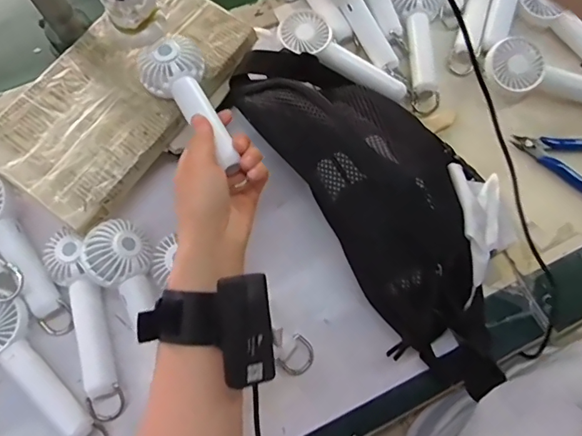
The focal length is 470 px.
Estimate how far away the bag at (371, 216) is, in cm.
40.7
